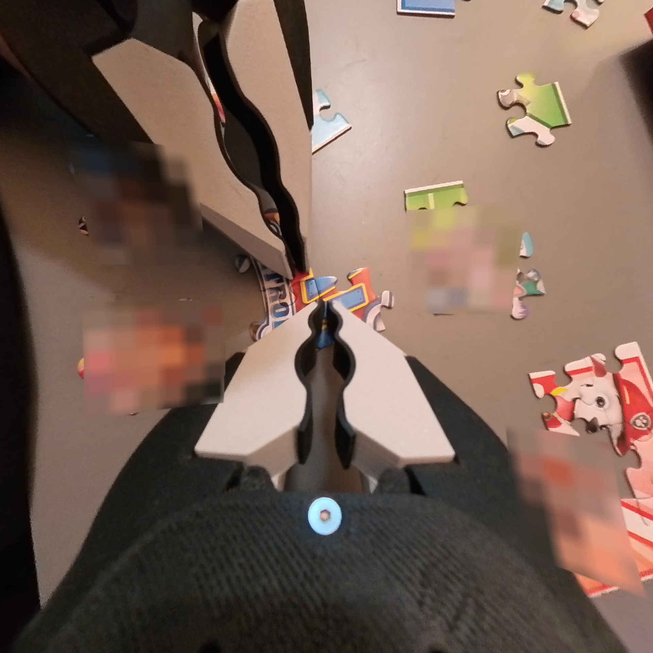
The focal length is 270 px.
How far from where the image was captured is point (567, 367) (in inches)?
6.14

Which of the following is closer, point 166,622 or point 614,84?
point 166,622

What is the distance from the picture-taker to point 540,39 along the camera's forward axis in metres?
0.18

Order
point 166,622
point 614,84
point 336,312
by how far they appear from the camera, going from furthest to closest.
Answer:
point 614,84 → point 336,312 → point 166,622

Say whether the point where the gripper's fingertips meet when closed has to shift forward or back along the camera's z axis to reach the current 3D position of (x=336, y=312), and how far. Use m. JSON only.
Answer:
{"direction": "back", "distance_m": 0.033}

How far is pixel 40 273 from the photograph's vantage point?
156 millimetres

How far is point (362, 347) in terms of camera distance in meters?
0.10

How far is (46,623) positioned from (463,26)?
1.008 ft

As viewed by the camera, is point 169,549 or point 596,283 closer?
point 169,549

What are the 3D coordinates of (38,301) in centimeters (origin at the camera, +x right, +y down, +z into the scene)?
(-16.2, -1.4, 15.5)

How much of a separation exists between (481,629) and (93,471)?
18.5 centimetres

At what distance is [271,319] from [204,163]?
0.265ft

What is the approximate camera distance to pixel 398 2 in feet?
0.59

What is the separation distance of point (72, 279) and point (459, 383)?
22.7 centimetres

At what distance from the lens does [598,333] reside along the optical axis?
0.16 m

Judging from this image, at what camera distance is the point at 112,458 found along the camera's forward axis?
5.78 inches

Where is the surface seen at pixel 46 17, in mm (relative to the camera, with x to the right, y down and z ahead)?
(-70, -77, 68)

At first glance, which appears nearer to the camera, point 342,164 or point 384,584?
point 384,584

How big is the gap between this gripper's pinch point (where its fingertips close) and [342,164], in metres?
0.09

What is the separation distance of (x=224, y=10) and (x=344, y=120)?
0.307ft

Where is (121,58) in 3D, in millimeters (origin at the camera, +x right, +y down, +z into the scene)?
(-58, -76, 78)

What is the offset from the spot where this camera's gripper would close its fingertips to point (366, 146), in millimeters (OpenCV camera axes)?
(25, -97, 16)

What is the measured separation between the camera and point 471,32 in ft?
0.59

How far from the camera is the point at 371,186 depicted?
167 millimetres

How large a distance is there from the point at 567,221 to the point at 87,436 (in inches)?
11.88

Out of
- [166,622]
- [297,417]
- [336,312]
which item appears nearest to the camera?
[166,622]

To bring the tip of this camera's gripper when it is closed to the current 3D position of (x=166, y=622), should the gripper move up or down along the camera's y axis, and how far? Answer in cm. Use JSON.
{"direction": "down", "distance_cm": 5.6}
